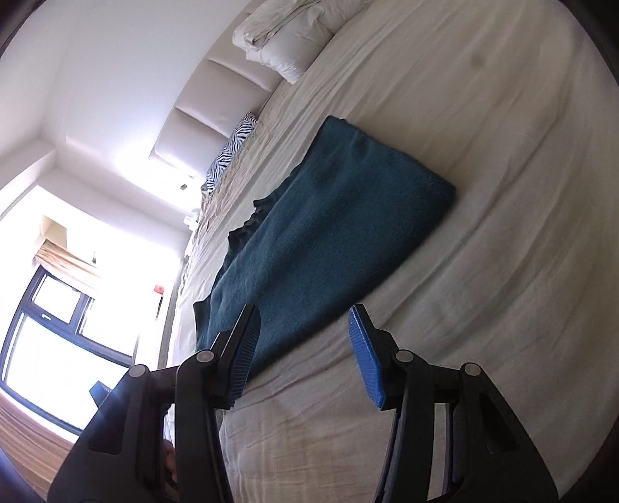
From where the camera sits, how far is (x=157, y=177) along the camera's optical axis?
186.1 centimetres

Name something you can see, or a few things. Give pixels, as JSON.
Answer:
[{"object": "bright window", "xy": [50, 329]}]

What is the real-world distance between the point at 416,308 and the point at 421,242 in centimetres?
4.8

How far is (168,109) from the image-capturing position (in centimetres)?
149.6

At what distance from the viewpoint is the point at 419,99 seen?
0.209 metres

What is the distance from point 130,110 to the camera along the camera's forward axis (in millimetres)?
1397

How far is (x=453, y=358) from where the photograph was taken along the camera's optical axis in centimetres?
10.6

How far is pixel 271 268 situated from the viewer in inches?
11.88

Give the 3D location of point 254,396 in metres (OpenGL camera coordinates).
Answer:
(-0.057, -0.175, -0.240)

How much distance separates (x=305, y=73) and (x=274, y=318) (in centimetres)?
104.7

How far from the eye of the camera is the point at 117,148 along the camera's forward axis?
5.179ft

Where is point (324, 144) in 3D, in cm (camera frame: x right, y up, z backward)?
(3.1, 15.2, -32.6)

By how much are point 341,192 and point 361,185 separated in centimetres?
2.9

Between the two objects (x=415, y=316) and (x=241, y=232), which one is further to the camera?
(x=241, y=232)

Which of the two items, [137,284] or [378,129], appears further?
[137,284]

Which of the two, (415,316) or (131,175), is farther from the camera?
(131,175)

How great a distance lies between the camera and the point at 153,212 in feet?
6.787

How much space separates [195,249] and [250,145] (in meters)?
0.580
